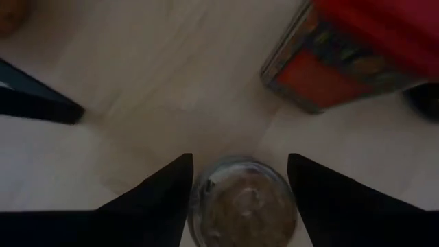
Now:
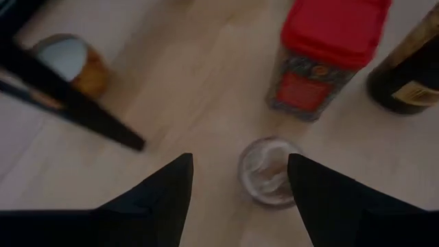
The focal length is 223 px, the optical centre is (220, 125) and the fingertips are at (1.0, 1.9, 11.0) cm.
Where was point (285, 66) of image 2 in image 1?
[306, 40]
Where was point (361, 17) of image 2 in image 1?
out of view
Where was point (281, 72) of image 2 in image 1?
[295, 47]
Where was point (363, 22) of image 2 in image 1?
out of view
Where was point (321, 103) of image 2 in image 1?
[340, 102]
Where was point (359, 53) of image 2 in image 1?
out of view
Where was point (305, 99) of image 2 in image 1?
[320, 92]
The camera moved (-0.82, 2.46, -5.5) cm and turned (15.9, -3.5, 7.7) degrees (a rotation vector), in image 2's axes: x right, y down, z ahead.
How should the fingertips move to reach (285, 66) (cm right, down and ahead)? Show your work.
In image 1: (306, 40)
Lens distortion: small
Without the rotation = (306, 40) rotated by (-15.9, 3.5, -7.7) degrees = (308, 93)
Disparity in y = 93 - 66 = 27 px
Pixels from centre = 93 - 125 = -32 px
Depth = (focal length * move down - pixels from centre * move ahead) / disparity = (223 * 2.46 - (-32) * (-5.5)) / 27 = (548.58 - 176) / 27 = 372.58 / 27 = 13.8 cm
Right of the camera = (x - centre x) * depth / focal length = (285 - 220) * 13.8 / 223 = 4.0 cm
Down from the camera = (y - centre y) * depth / focal length = (66 - 125) * 13.8 / 223 = -3.7 cm
Offset = (right, down, depth) - fingertips = (4.0, -3.7, 13.8) - (1.0, 1.9, 11.0) = (3.0, -5.6, 2.8) cm
Is that point where the fingertips would close? no
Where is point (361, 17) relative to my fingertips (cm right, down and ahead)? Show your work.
In image 1: out of view, so can't triangulate
Depth by eye ≈ 11.2 cm
Right of the camera = (x - centre x) * depth / focal length = (361 - 220) * 11.2 / 223 = 7.1 cm
Down from the camera = (y - centre y) * depth / focal length = (17 - 125) * 11.2 / 223 = -5.4 cm
Offset = (right, down, depth) - fingertips = (7.1, -5.4, 11.2) - (1.0, 1.9, 11.0) = (6.1, -7.3, 0.2) cm
Is that point where the fingertips would close? no
